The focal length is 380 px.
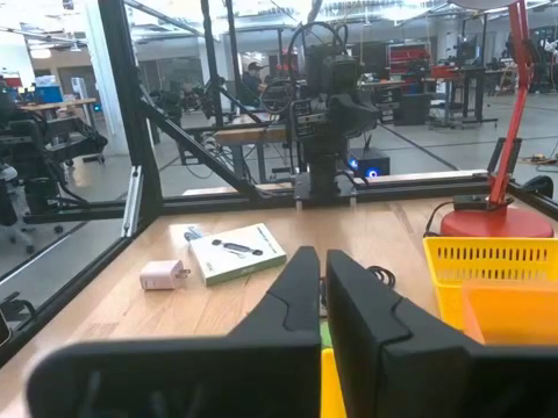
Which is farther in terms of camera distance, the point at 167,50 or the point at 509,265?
the point at 167,50

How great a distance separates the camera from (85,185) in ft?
13.151

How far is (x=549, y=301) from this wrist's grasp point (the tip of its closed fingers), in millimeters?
313

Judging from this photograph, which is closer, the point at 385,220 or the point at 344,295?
the point at 344,295

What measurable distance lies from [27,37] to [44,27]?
8.71 inches

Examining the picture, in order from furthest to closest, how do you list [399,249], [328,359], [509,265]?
[399,249], [509,265], [328,359]

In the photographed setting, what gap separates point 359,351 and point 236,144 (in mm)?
2017

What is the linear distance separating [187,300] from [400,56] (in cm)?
465.4

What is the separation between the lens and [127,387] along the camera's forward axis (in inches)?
1.47

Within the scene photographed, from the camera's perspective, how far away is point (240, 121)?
2283 mm

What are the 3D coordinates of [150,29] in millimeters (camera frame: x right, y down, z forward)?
(-1330, -1867, 3961)

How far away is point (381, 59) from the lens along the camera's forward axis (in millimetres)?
4404

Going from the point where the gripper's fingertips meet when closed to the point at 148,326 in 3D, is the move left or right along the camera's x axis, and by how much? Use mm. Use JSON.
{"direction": "left", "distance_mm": 160}

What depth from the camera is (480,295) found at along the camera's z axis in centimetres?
33.2

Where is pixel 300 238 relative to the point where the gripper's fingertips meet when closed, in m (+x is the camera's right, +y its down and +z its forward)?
(0.021, 0.030, 0.508)

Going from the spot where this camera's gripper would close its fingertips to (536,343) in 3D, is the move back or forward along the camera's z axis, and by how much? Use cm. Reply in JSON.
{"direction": "forward", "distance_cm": 22.4}

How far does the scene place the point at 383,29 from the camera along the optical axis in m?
4.321

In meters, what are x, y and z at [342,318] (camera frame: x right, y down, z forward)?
(0.014, 0.024, 0.082)

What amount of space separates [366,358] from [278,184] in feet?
2.768

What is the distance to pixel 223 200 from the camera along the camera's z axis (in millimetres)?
799

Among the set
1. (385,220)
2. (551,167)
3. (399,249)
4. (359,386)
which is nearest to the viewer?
(359,386)

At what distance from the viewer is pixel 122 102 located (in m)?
0.722

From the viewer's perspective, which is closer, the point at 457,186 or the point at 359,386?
the point at 359,386

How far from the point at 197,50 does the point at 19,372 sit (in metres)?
4.195

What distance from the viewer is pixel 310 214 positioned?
721 mm

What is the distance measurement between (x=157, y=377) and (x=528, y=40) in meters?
0.627

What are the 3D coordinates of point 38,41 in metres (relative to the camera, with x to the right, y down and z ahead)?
(-2.711, -1.901, 4.353)
